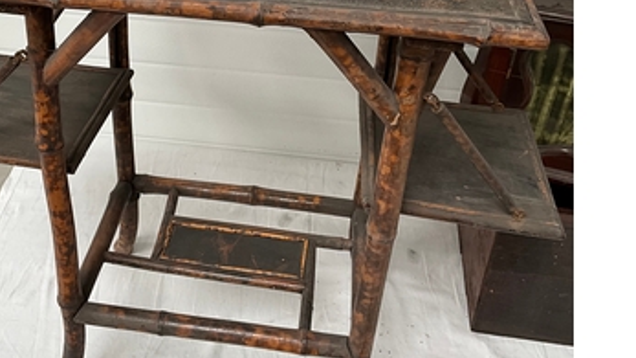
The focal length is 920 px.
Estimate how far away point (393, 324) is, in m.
1.36
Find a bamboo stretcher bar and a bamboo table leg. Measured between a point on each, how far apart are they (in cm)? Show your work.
Bamboo stretcher bar: at (215, 331), depth ≈ 114.1 cm
Bamboo table leg: at (380, 254), depth ≈ 102.4 cm
Difference in the image plane ≈ 22.2 cm
Depth difference = 114.1 − 102.4 = 11.7 cm
Total distance = √(difference in the image plane² + depth difference²) = √(22.2² + 11.7²) = 25.1 cm
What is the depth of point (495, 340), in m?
1.34
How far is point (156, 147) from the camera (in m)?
1.67
